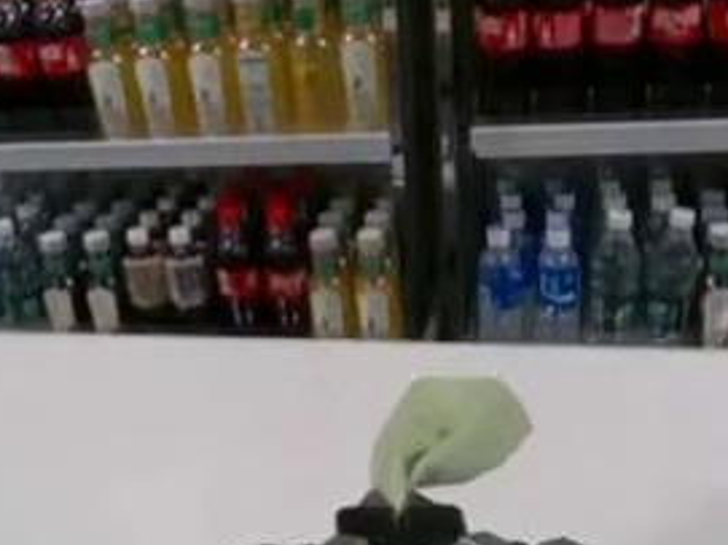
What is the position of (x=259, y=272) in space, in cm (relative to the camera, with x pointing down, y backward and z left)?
(0.2, -131.8, 15.5)

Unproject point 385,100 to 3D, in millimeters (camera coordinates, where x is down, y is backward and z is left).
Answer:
(-226, -1197, -28)

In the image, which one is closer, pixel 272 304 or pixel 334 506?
pixel 334 506

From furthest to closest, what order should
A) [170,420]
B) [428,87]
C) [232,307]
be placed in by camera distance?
1. [232,307]
2. [428,87]
3. [170,420]

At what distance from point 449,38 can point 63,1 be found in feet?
1.816

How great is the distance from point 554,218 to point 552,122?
0.176 metres

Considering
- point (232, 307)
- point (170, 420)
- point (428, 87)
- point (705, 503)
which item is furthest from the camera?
point (232, 307)

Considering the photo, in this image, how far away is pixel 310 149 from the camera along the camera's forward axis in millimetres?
1206

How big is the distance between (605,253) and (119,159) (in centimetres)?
68.7

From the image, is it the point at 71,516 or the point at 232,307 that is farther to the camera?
the point at 232,307

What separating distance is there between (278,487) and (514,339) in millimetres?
895

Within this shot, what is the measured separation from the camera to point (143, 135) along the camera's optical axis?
4.195 ft

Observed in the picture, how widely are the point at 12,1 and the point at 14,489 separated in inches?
39.63

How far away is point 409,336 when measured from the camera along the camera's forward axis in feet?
4.195

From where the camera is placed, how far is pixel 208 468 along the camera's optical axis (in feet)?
1.385

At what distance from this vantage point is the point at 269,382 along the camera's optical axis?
19.17 inches

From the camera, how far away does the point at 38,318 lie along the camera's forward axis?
1424 mm

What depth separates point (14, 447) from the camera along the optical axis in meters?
0.453

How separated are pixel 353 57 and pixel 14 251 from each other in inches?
24.10

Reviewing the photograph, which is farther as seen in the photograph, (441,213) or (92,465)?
(441,213)

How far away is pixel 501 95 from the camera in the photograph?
1.174 metres

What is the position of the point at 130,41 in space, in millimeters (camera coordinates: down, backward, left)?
(-321, -1270, 328)

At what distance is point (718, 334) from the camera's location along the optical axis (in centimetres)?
121.0
